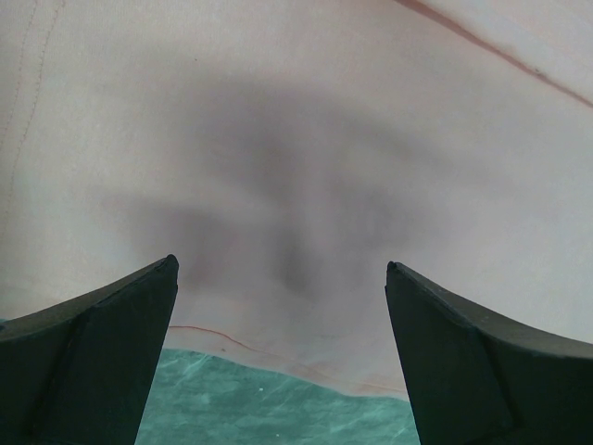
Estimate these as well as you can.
the spot at (166, 299) vs the spot at (157, 407) nearer - The spot at (166, 299)
Euclidean the spot at (245, 242)–the spot at (494, 302) - 170 mm
camera-to-spot at (245, 242) distance - 190 mm
the spot at (494, 302) depth value - 238 mm
